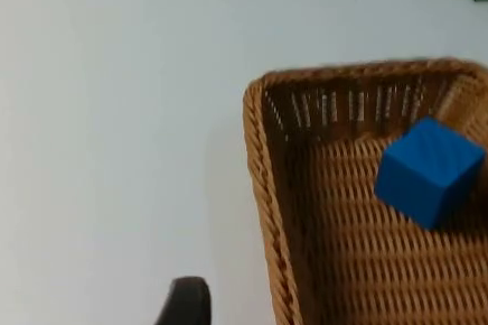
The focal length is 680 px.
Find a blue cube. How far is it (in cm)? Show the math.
Location: (429, 170)
Opposite edges: (403, 212), (452, 130)
Apparent size = sqrt((452 - 403)**2 + (212 - 130)**2) = 96 px
Actual size ~ 6.8 cm
Distance from the camera = focal length * actual size / apparent size = 680 * 6.8 / 96 = 48.2 cm
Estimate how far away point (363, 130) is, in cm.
57.2
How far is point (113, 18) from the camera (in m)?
0.743
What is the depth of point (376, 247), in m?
0.491
